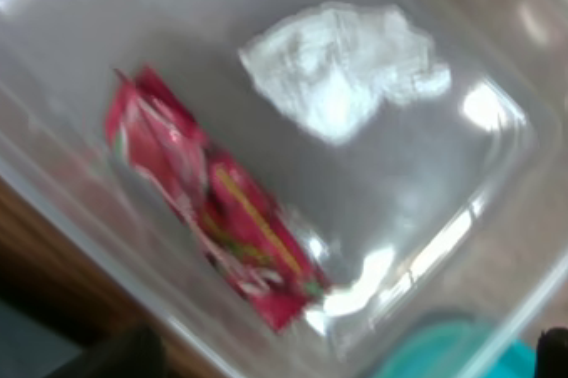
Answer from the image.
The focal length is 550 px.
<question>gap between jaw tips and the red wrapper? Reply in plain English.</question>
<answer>It measures 14.3 centimeters.</answer>
